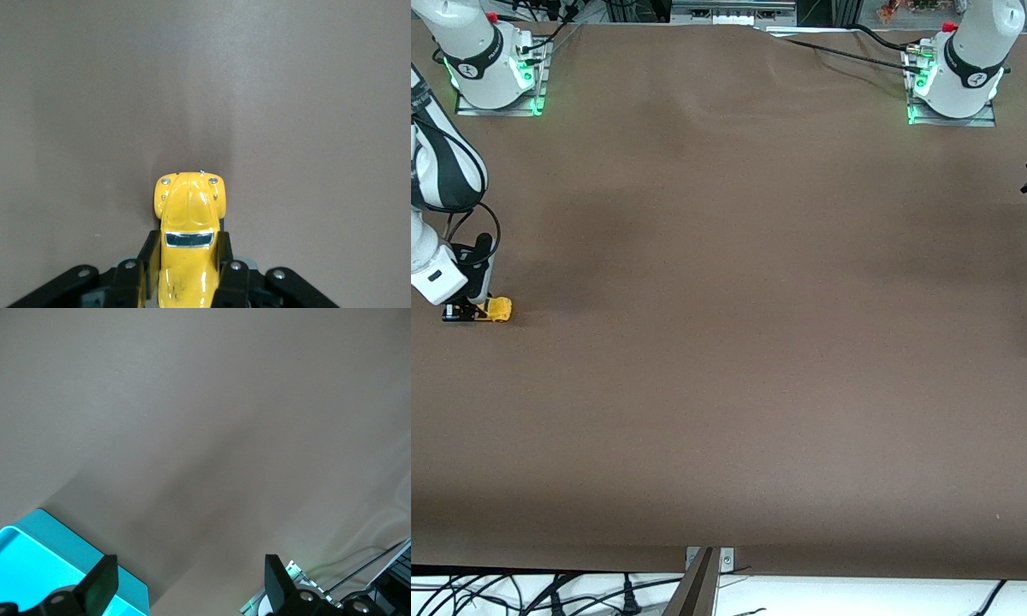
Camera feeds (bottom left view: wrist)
Is the blue tray at (45,546) found on the right side of the jaws from the camera's view? Reply YES or NO. NO
In this picture, how far from the camera is the blue tray at (45,546) (inches)? 16.5 in
